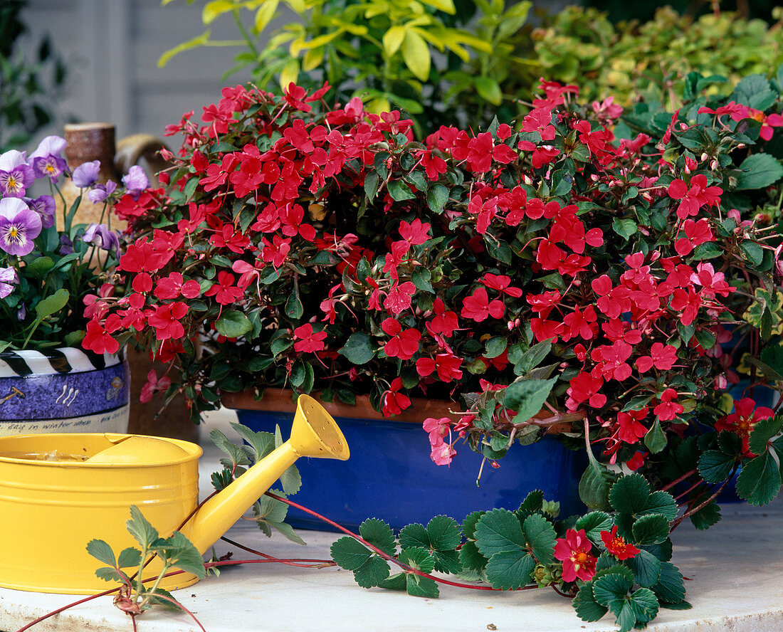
is the green leafy plant at pixel x=137, y=563 thinner than 8 inches across
1: Yes 2: No
=> 1
is the green leaf at pixel x=527, y=397 thinner than 0.6 inches across
1: Yes 2: No
=> 2
Give the depth of the watering can spout at pixel x=268, y=471 relative to the camera.
1: 43.0 inches 2: 24.6 inches 3: 14.1 inches
=> 1
So how long's the terracotta pot at pixel x=408, y=467?
1: 60.6 inches 2: 31.0 inches 3: 118.6 inches 4: 15.8 inches
=> 4
Which object, the terracotta pot at pixel x=408, y=467 or the green leafy plant at pixel x=137, y=563, has more distance to the camera?
1: the terracotta pot 2: the green leafy plant
=> 1
Q: distance between the terracotta pot at pixel x=408, y=467 and the green leaf at pixel x=527, y=397?
1: 5.1 inches 2: 9.4 inches
=> 2
